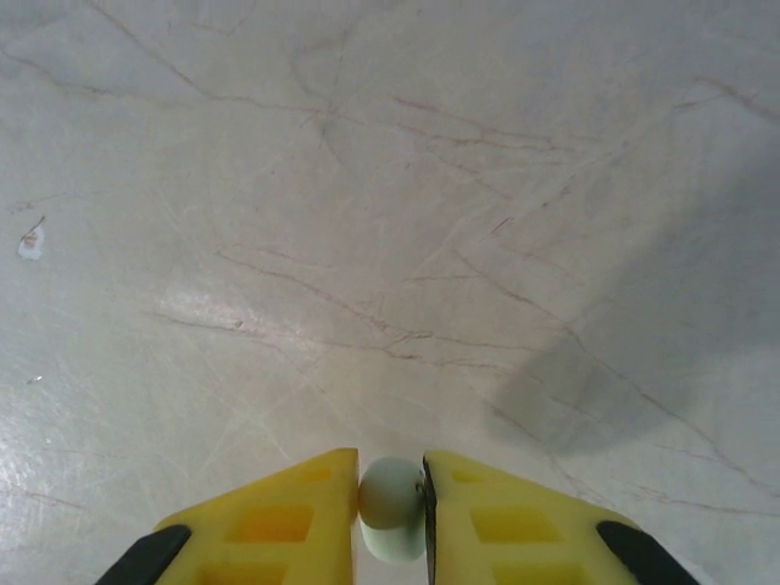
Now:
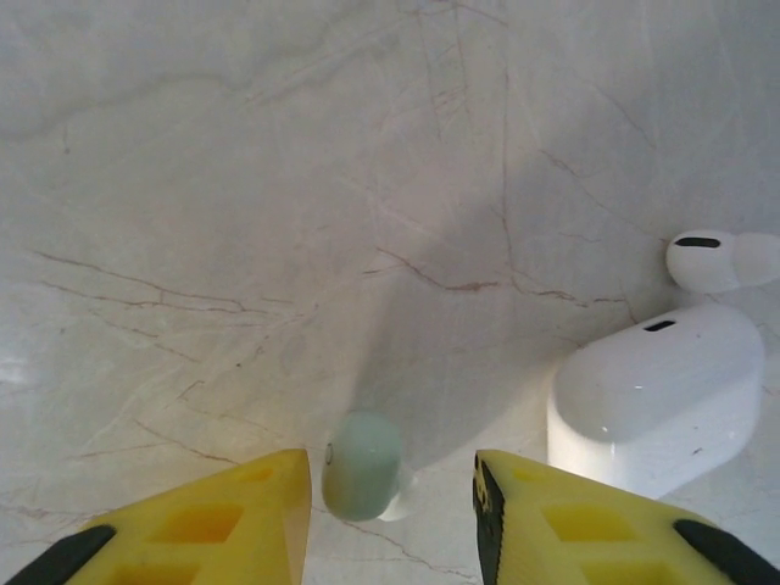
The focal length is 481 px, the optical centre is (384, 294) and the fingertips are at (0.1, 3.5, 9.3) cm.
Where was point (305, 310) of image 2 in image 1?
[613, 148]
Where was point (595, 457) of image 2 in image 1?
out of view
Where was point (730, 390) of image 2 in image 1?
out of view
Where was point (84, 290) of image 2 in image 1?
[425, 130]
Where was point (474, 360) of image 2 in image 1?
out of view
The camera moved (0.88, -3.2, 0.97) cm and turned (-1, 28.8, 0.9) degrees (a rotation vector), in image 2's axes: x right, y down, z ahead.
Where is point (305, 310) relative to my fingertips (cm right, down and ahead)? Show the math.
In image 1: (613, 148)
Lens distortion: small
Corrected for the turn = (613, 148) rotated by (1, -28.8, -0.9) degrees = (354, 152)
Shift in y = 152 - 310 = -158 px
Pixels from centre = 152 - 294 = -142 px
Depth = (focal length × move down - pixels from centre × move ahead) / shift = (481 × (-3.2) - (-142) × 0.97) / (-158) = (-1539.2 - (-137.74)) / (-158) = -1401.46 / (-158) = 8.9 cm
Right of the camera = (x - centre x) × depth / focal length = (305 - 384) × 8.9 / 481 = -1.5 cm
Down from the camera = (y - centre y) × depth / focal length = (310 - 294) × 8.9 / 481 = 0.3 cm
From the fingertips = (right, down, depth) - fingertips = (-1.5, 0.3, 8.9) - (0.1, 3.5, 9.3) = (-1.6, -3.2, -0.4) cm
Would closing now pinch that exact spot? no
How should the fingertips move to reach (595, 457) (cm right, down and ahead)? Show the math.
In image 1: out of view, so can't triangulate
Depth ≈ 10.6 cm
Right of the camera = (x - centre x) × depth / focal length = (595 - 384) × 10.6 / 481 = 4.6 cm
Down from the camera = (y - centre y) × depth / focal length = (457 - 294) × 10.6 / 481 = 3.6 cm
From the fingertips = (right, down, depth) - fingertips = (4.6, 3.6, 10.6) - (0.1, 3.5, 9.3) = (4.5, 0.1, 1.3) cm
Would closing now pinch that exact spot? maybe
